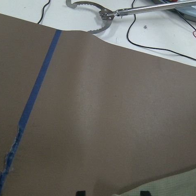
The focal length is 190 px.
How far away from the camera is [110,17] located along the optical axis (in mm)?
568

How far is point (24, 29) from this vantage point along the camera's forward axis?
0.337 m

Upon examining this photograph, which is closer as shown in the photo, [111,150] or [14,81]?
[111,150]

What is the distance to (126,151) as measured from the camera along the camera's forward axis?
0.854 ft

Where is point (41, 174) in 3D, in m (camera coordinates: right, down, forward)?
(-0.066, 0.090, 0.223)

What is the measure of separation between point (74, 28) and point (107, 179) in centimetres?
41.8

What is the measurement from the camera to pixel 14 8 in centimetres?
50.8

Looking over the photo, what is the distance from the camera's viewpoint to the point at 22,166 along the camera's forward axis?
0.733 ft

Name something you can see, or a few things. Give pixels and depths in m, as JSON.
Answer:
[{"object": "white desk", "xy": [165, 25], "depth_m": 0.634}]

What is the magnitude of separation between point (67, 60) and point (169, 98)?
186 mm

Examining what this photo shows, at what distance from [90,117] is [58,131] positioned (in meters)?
0.050

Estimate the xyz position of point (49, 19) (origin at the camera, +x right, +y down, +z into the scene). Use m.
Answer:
(-0.133, -0.214, 0.519)

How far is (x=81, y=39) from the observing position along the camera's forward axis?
353mm

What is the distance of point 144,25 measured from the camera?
0.609 m

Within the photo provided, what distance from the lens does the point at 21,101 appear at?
0.266 m

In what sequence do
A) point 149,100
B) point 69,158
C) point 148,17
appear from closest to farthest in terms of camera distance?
point 69,158, point 149,100, point 148,17

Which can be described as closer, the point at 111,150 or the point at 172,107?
the point at 111,150

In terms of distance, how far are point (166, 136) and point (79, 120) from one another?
0.134 metres
